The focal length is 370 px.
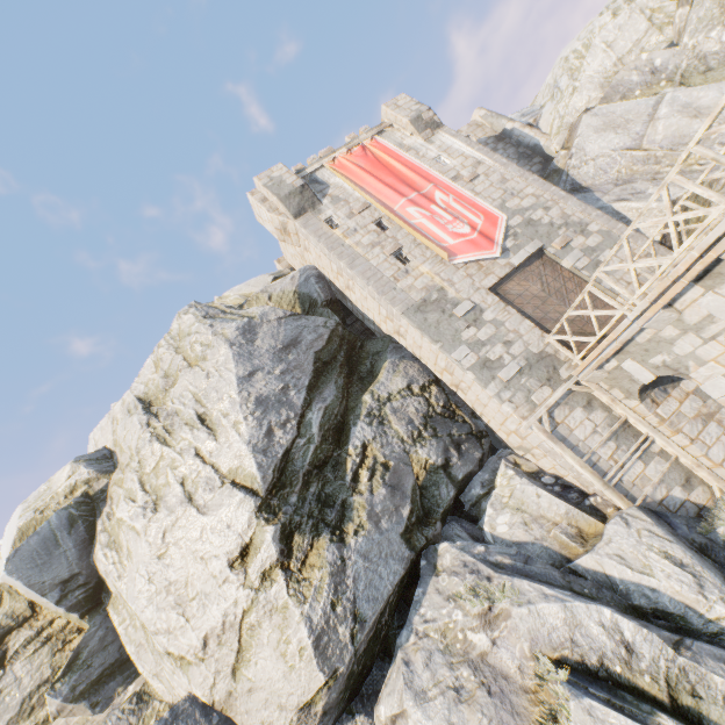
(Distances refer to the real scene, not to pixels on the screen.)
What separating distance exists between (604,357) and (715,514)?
443cm

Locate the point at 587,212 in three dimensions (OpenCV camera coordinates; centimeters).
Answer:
(883, -593, 1473)

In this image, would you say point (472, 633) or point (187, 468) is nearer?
point (472, 633)

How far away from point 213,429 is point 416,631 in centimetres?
778

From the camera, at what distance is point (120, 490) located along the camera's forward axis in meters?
13.5

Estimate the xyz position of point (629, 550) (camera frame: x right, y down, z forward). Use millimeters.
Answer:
(6022, 4241, 8437)

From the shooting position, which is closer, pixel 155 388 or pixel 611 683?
pixel 611 683

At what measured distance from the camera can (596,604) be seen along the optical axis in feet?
24.0

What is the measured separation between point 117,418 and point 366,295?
40.2 feet

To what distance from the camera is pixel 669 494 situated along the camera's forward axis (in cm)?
992

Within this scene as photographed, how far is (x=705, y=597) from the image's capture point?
7.43m

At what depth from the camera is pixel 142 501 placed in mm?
11618

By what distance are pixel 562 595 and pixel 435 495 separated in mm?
4147

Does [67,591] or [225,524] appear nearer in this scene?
[225,524]

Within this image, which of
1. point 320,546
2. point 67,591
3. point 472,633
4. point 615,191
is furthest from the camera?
point 615,191

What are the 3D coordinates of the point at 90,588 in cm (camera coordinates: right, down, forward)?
(-941, 778, 1270)

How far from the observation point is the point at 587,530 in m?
9.63

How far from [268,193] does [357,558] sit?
14377mm

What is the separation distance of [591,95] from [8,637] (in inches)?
1364

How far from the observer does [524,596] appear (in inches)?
312

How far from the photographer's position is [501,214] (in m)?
14.9

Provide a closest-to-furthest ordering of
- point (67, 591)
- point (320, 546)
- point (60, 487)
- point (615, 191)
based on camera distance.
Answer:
1. point (320, 546)
2. point (67, 591)
3. point (60, 487)
4. point (615, 191)

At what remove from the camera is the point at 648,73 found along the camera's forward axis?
1806 centimetres
